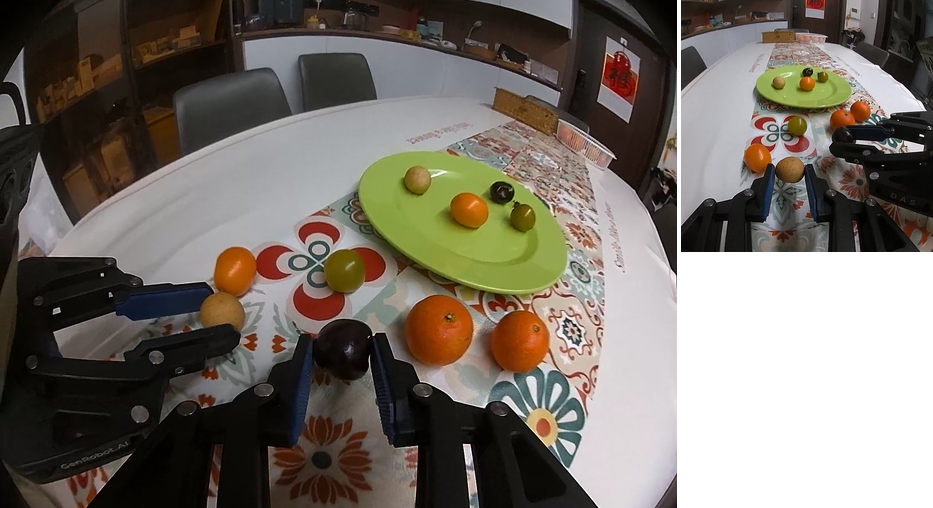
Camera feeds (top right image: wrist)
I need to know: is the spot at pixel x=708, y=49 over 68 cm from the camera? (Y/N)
Y.
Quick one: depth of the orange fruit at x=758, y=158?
13.6 cm.
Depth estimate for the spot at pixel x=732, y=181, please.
13.5 cm.
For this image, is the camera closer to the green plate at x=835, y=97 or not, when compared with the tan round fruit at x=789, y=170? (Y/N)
N.
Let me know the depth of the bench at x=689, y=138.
16.9 cm.
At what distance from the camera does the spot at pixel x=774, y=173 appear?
11.2 cm.
